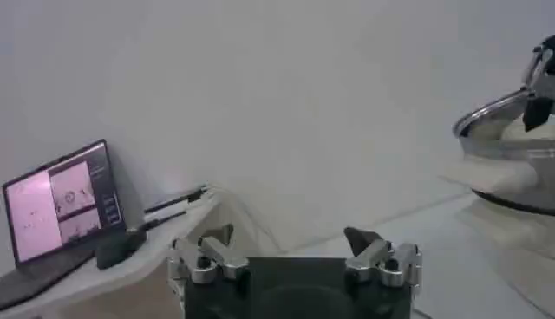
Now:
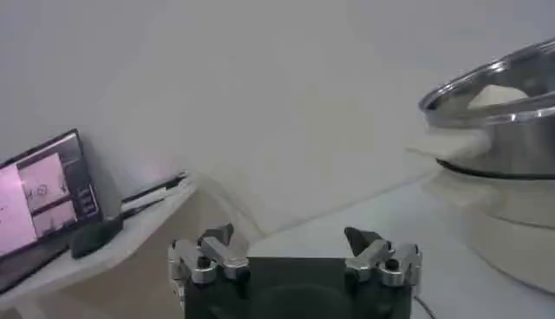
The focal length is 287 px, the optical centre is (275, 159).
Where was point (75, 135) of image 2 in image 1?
[103, 145]
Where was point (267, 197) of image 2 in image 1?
[287, 213]
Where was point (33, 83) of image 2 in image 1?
[68, 95]
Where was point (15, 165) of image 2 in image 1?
[46, 171]
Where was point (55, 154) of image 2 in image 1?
[84, 163]
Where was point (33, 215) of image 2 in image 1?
[60, 221]
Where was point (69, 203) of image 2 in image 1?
[95, 211]
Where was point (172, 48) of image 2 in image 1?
[199, 64]
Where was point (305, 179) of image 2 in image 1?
[327, 197]
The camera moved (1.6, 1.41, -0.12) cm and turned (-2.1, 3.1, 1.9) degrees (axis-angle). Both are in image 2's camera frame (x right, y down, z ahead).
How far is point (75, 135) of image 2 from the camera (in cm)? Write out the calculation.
Same point in image 1: (103, 145)
Lens distortion: small
With the camera's turn undone = (103, 145) rotated by (2.1, -3.1, -1.9) degrees = (80, 140)
Shift in x = 80 - 75 = 5 px, too small to triangulate
Depth by eye ≈ 74.4 cm
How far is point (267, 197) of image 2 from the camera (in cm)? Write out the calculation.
Same point in image 1: (287, 213)
Lens distortion: small
With the camera's turn undone = (287, 213) rotated by (2.1, -3.1, -1.9) degrees = (273, 202)
Shift in x = 273 - 267 = 6 px, too small to triangulate
Depth by eye ≈ 73.9 cm
